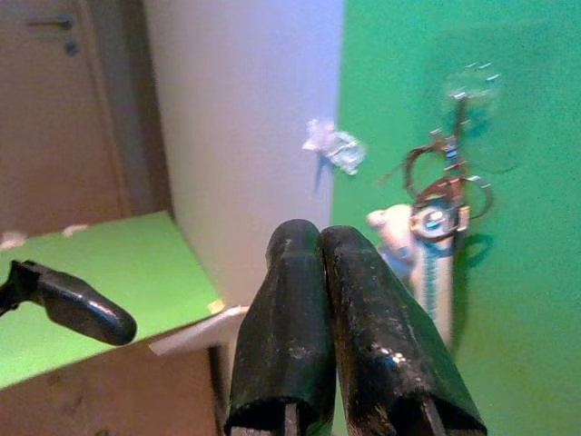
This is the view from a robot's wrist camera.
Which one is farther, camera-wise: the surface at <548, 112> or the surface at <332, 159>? The surface at <332, 159>.
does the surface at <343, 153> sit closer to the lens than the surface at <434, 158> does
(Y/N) N.
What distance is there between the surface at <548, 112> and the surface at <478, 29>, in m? 0.047 m.
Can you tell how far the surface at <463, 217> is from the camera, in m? 0.163 m.
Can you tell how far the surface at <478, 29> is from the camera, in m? 0.153 m.
